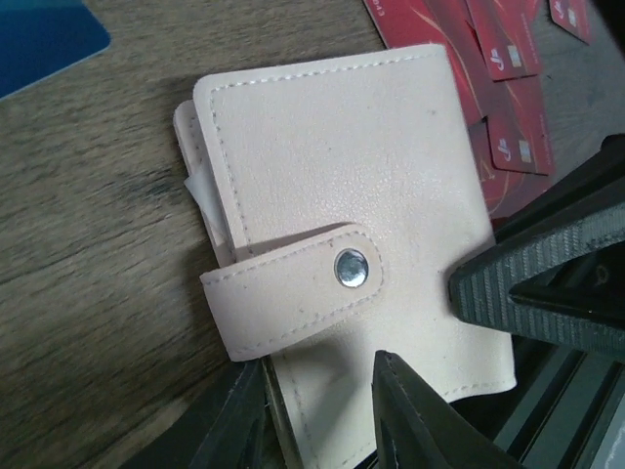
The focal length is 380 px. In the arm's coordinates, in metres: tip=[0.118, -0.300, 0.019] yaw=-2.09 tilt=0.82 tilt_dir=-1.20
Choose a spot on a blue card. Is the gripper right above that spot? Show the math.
Blue card: at (46, 34)
Where the gripper would land: (318, 377)
Offset right in the picture: about -0.063 m
Offset up in the picture: about 0.077 m
Picture right, in the arm's axes = (cos(yaw), sin(yaw)) = (cos(-2.09), sin(-2.09)) = (-0.496, -0.868)
Picture up, in the arm's axes = (-sin(yaw), cos(yaw)) = (0.868, -0.496)
Move = offset right * picture right + offset up * picture up = -0.063 * (-0.496, -0.868) + 0.077 * (0.868, -0.496) = (0.098, 0.016) m
Target = tip + move = (0.118, -0.300) + (0.098, 0.016) = (0.216, -0.284) m
Distance to move = sqrt(0.098^2 + 0.016^2) = 0.099 m
Lined up (within 0.02 m)? 0.099 >= 0.02, so no
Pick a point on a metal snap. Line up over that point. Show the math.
Metal snap: at (350, 264)
Where the gripper would land: (318, 377)
Offset right in the picture: about 0.002 m
Offset up in the picture: about 0.028 m
Picture right, in the arm's axes = (cos(yaw), sin(yaw)) = (cos(-2.09), sin(-2.09)) = (-0.496, -0.868)
Picture up, in the arm's axes = (-sin(yaw), cos(yaw)) = (0.868, -0.496)
Move = offset right * picture right + offset up * picture up = 0.002 * (-0.496, -0.868) + 0.028 * (0.868, -0.496) = (0.023, -0.016) m
Target = tip + move = (0.118, -0.300) + (0.023, -0.016) = (0.141, -0.316) m
Distance to move = sqrt(0.023^2 + (-0.016)^2) = 0.028 m
Lined up before the move (within 0.02 m)? 0.028 >= 0.02, so no
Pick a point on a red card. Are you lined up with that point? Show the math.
Red card: at (569, 15)
Where the gripper would land: (318, 377)
Offset right in the picture: about 0.196 m
Offset up in the picture: about 0.195 m
Picture right, in the arm's axes = (cos(yaw), sin(yaw)) = (cos(-2.09), sin(-2.09)) = (-0.496, -0.868)
Picture up, in the arm's axes = (-sin(yaw), cos(yaw)) = (0.868, -0.496)
Move = offset right * picture right + offset up * picture up = 0.196 * (-0.496, -0.868) + 0.195 * (0.868, -0.496) = (0.072, -0.267) m
Target = tip + move = (0.118, -0.300) + (0.072, -0.267) = (0.190, -0.567) m
Distance to move = sqrt(0.072^2 + (-0.267)^2) = 0.277 m
Lined up (within 0.02 m)? 0.277 >= 0.02, so no
